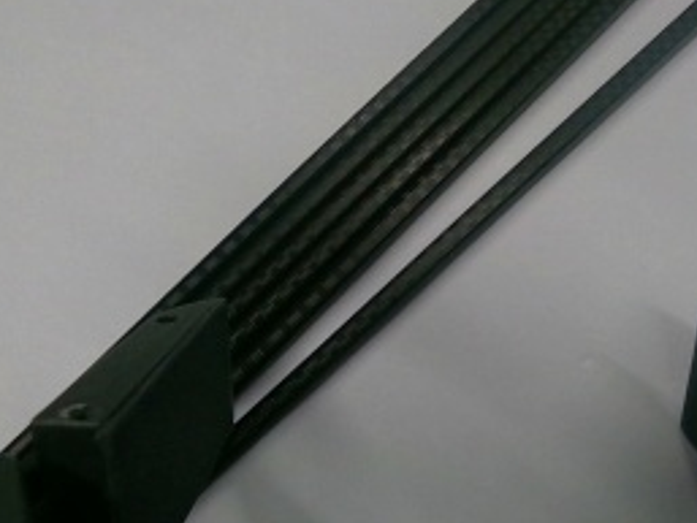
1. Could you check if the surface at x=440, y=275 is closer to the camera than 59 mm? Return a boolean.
False
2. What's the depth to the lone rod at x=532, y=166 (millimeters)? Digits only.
128
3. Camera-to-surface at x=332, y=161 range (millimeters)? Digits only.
133
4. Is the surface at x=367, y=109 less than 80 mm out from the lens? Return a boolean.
False
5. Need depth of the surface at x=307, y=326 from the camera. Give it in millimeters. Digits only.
118
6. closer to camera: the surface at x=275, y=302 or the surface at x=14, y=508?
surface at x=14, y=508
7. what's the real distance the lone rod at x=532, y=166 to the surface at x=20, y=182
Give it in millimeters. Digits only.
116
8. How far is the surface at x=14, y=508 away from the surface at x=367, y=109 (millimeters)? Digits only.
106
